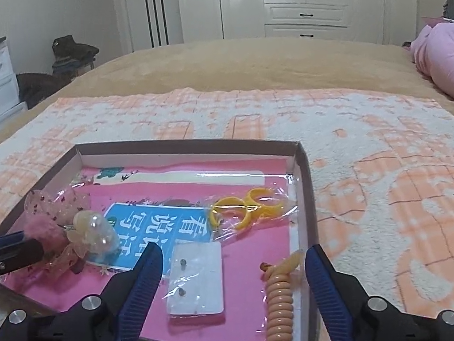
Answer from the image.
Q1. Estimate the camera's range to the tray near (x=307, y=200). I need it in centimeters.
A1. approximately 22.9 centimeters

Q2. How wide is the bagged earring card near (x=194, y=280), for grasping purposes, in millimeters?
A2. approximately 40 millimeters

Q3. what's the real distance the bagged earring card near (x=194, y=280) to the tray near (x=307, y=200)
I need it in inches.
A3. approximately 4.5 inches

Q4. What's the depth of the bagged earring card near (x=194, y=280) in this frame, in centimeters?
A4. approximately 18.7 centimeters

